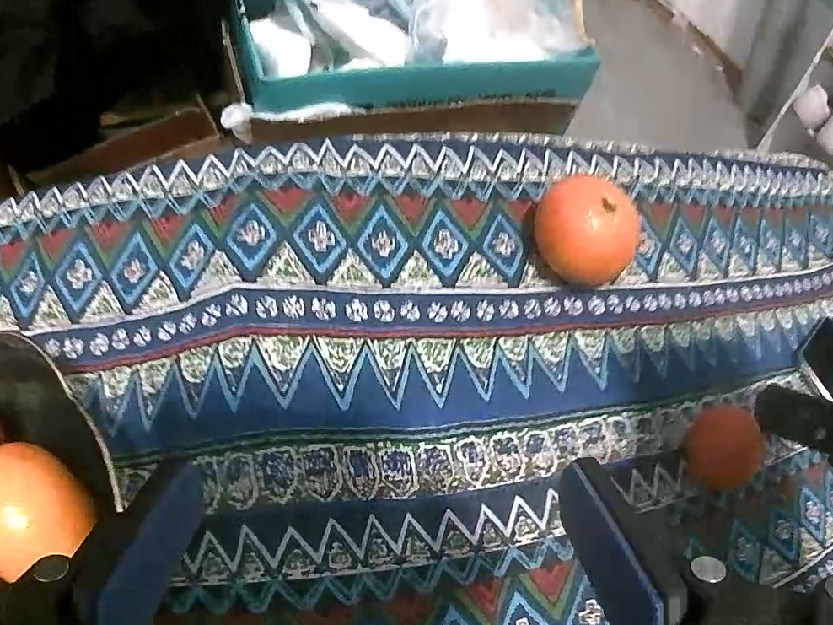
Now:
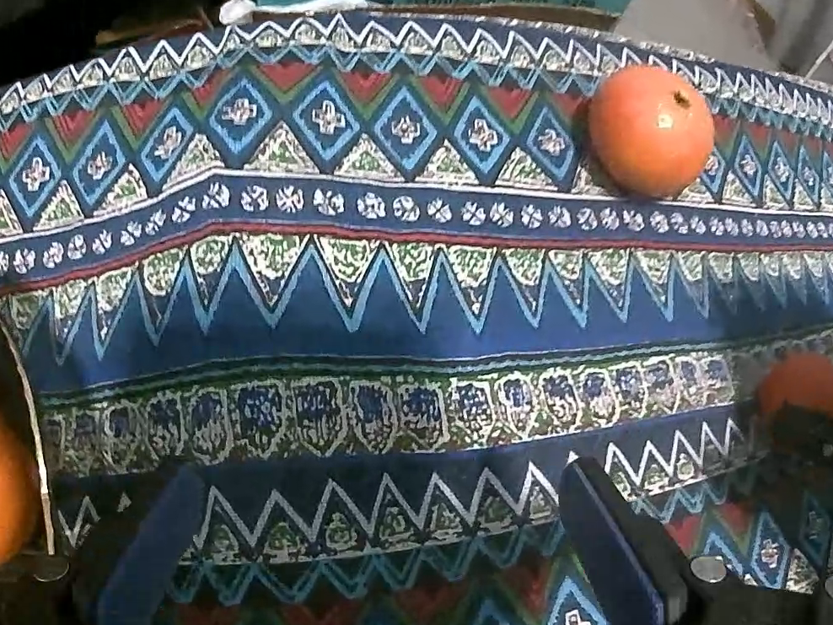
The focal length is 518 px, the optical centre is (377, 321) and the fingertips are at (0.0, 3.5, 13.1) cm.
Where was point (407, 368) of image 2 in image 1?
[386, 436]
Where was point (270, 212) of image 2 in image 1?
[279, 318]
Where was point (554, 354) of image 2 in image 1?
[502, 421]
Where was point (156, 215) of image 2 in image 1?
[187, 317]
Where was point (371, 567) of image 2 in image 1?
[362, 582]
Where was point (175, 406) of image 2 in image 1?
[212, 466]
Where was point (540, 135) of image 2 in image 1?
[494, 239]
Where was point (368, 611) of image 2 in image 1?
[361, 615]
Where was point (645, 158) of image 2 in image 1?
[579, 257]
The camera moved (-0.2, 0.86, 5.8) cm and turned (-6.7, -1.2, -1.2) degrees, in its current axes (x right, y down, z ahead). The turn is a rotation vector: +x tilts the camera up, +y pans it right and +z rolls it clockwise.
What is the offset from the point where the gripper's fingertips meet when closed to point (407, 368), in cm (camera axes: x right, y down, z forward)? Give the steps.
In image 1: (386, 436)
Lens distortion: small
Without the rotation = (386, 436) rotated by (6.7, 1.2, 1.2) degrees = (395, 374)
Disparity in x = 395 - 407 = -12 px
Pixels from centre = 395 - 377 = 18 px
Depth = (focal length * move right - pixels from centre * move ahead) / disparity = (518 * (-0.2) - 18 * 5.8) / (-12) = (-103.6 - 104.4) / (-12) = -208 / (-12) = 17.3 cm
Right of the camera = (x - centre x) * depth / focal length = (407 - 377) * 17.3 / 518 = 1.0 cm
Down from the camera = (y - centre y) * depth / focal length = (368 - 321) * 17.3 / 518 = 1.6 cm
From the fingertips = (right, down, depth) - fingertips = (1.0, 1.6, 17.3) - (0.0, 3.5, 13.1) = (1.0, -1.9, 4.2) cm
Between the fingers? no
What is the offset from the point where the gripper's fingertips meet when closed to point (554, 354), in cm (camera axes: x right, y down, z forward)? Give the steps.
In image 1: (502, 421)
Lens distortion: small
Without the rotation = (502, 421) rotated by (6.7, 1.2, 1.2) degrees = (510, 362)
Disparity in x = 510 - 554 = -44 px
Pixels from centre = 510 - 377 = 133 px
Depth = (focal length * move right - pixels from centre * move ahead) / disparity = (518 * (-0.2) - 133 * 5.8) / (-44) = (-103.6 - 771.4) / (-44) = -875 / (-44) = 19.9 cm
Right of the camera: about 7.1 cm
Down from the camera: about 1.3 cm
From the fingertips = (right, down, depth) - fingertips = (7.1, 1.3, 19.9) - (0.0, 3.5, 13.1) = (7.1, -2.2, 6.8) cm
Between the fingers? no
